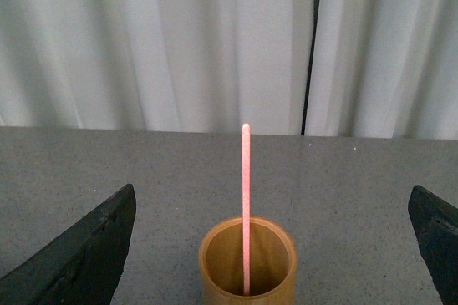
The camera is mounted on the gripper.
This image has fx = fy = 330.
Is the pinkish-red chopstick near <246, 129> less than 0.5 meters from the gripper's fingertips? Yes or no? Yes
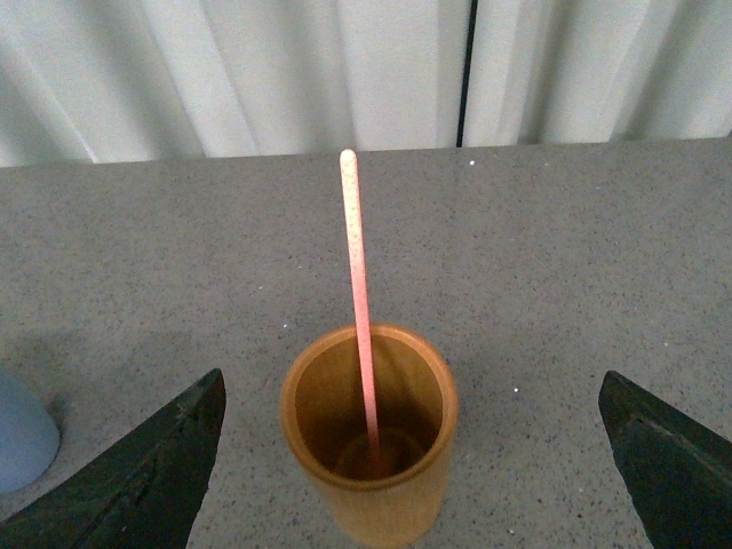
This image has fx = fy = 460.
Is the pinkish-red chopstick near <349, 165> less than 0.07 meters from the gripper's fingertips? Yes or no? No
